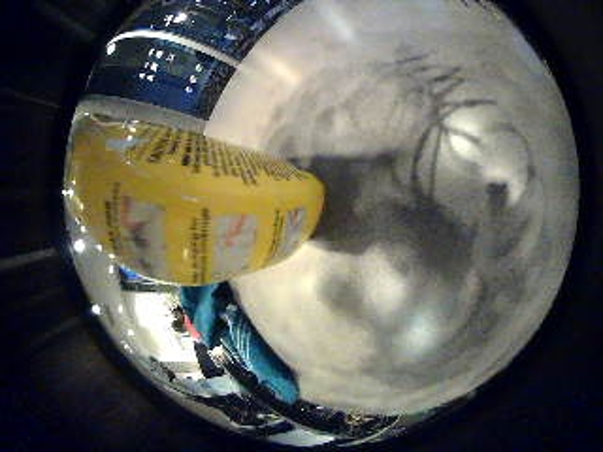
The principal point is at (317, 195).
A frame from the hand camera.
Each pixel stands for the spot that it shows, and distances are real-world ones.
The Euclidean distance from point column 402, row 153 to point column 377, row 313 measures 96 millimetres.
The range from the camera to point column 298, row 64 is 149 millimetres.
Depth-wise, of point column 326, row 185 and point column 389, row 198, the nearer is point column 389, row 198.
